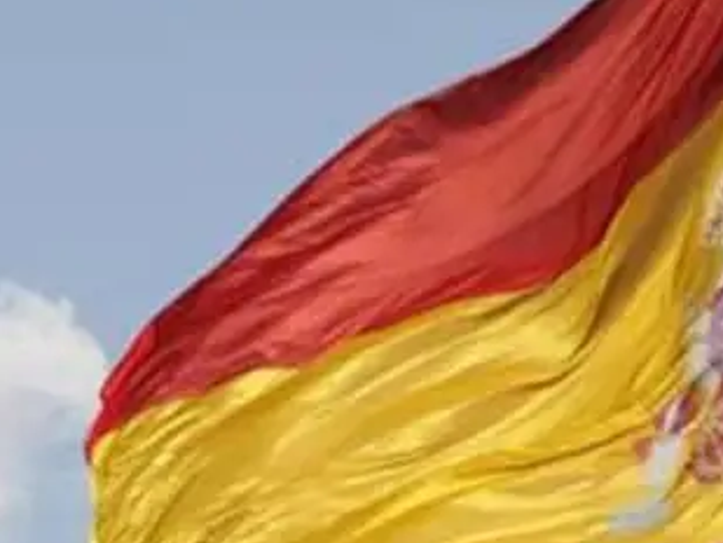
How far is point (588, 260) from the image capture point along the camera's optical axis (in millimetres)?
14403

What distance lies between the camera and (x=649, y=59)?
14.2 meters

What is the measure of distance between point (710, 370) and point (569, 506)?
79 cm

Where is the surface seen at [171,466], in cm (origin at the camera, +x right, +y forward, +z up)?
(-71, 1529, -74)

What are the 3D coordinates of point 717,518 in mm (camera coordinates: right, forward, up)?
(1150, 13110, -798)

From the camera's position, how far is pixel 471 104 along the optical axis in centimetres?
1506

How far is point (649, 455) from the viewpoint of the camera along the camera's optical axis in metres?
13.6

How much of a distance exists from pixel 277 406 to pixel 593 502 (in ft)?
5.81

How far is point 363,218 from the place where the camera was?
15.3 metres

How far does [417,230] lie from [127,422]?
1.35m

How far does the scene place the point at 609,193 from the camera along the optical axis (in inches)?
565

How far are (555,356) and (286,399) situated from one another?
1188 millimetres

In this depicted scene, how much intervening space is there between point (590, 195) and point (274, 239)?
153cm

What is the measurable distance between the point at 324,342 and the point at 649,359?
1.62 m

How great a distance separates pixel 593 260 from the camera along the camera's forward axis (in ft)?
47.2

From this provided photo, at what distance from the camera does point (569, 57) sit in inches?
574

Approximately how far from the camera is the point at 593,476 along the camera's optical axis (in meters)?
13.9

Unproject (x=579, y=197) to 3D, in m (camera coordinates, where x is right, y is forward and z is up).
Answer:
(0.78, 14.49, 0.26)
